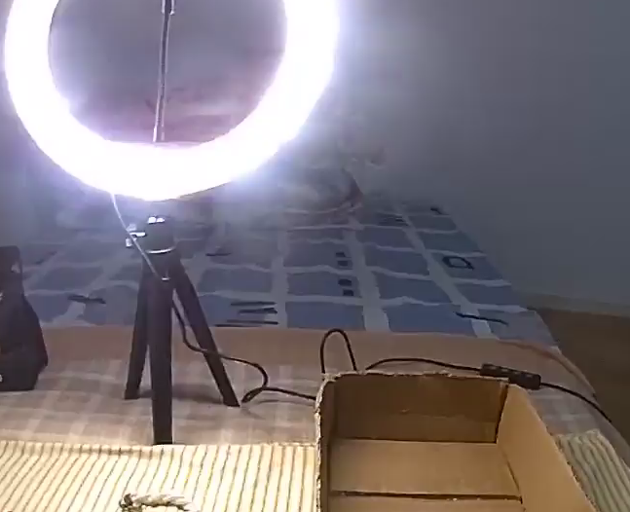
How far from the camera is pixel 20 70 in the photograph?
1.426 feet

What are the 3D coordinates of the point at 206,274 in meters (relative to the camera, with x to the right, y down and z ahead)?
(-0.183, 0.027, 1.013)

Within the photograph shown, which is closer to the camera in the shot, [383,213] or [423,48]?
[383,213]

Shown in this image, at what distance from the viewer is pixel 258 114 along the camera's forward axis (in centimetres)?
46.1

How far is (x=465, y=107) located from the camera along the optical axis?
1752mm

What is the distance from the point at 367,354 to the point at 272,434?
8.15 inches

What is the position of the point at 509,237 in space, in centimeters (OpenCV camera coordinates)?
(61.5, -7.9, 185.5)

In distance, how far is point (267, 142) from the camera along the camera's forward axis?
46.7cm

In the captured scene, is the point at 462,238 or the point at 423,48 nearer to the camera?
the point at 462,238

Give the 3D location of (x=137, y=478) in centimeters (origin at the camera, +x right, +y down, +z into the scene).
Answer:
(-14.4, 17.2, 44.1)

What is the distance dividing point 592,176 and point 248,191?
3.720 feet

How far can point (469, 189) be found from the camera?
1.82 meters

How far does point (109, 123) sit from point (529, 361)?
550 mm

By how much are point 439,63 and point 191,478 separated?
1.55 m

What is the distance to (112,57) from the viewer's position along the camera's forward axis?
44.8 cm

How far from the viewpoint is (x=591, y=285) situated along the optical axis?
1886 mm

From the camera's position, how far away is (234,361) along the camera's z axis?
65.5 centimetres

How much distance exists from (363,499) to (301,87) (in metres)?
0.32

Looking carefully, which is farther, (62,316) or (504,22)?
(504,22)

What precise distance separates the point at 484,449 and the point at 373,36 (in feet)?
4.82

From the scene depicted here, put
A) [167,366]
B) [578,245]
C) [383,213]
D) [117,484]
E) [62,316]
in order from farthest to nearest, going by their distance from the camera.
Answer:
[578,245] → [383,213] → [62,316] → [167,366] → [117,484]

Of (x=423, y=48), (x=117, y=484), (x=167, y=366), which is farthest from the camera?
(x=423, y=48)

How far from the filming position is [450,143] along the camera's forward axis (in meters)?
1.78
